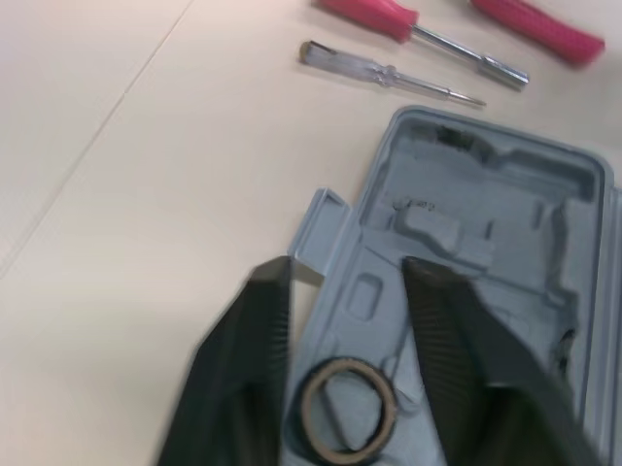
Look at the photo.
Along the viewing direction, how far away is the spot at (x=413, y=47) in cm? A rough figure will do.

~27cm

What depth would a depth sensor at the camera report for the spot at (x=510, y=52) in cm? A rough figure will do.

~26cm

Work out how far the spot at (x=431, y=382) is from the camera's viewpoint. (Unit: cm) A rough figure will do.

~8cm

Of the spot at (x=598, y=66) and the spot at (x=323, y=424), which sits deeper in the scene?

the spot at (x=598, y=66)

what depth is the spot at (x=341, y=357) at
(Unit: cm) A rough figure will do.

~17cm

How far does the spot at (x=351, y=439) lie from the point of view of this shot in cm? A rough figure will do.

~16cm

